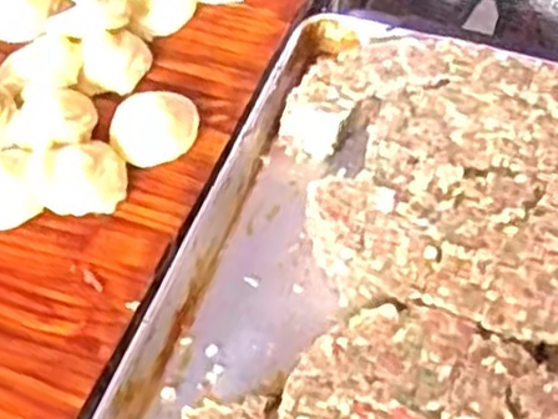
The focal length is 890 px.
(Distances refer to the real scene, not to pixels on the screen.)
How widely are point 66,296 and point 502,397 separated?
0.34m

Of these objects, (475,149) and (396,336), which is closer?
(396,336)

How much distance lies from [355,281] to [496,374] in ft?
0.43

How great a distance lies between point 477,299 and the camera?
2.289 feet

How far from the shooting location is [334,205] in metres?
0.75

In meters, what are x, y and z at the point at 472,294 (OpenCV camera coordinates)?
(0.150, 0.066, 0.700)

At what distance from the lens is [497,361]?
667mm

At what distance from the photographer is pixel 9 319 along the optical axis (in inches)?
27.15

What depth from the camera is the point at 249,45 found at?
2.990ft

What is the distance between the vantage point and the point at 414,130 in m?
0.80

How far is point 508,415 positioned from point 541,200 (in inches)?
7.96

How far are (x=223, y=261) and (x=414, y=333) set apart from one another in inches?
7.45

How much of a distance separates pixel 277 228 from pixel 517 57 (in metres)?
0.29

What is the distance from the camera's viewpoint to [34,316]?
692mm

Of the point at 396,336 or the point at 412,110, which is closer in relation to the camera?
the point at 396,336

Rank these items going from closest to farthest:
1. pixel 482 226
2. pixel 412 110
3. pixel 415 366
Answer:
pixel 415 366 → pixel 482 226 → pixel 412 110

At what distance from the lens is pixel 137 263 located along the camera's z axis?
730mm

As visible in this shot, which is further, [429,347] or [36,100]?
[36,100]

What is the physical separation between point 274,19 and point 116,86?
7.50 inches

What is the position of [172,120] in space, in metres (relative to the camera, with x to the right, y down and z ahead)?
(-0.096, -0.080, 0.792)

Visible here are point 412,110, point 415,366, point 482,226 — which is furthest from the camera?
point 412,110

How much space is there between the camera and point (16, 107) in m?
0.82

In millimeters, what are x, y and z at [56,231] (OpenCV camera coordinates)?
(-190, 19, 750)
